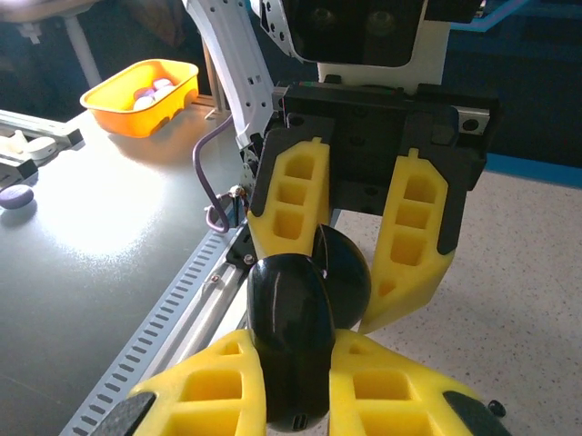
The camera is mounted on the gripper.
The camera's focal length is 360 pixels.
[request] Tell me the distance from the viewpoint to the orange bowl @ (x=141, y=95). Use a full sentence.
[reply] Measured from the camera, the orange bowl @ (x=141, y=95) is 0.793 m away.
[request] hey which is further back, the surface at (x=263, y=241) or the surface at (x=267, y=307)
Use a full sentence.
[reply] Of the surface at (x=263, y=241) and the surface at (x=267, y=307), the one sitting further away is the surface at (x=263, y=241).
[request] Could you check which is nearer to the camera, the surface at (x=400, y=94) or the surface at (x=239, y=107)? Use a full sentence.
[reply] Of the surface at (x=400, y=94) and the surface at (x=239, y=107), the shallower in depth is the surface at (x=400, y=94).
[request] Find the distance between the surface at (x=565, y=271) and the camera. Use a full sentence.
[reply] The surface at (x=565, y=271) has a depth from the camera of 0.464 m.
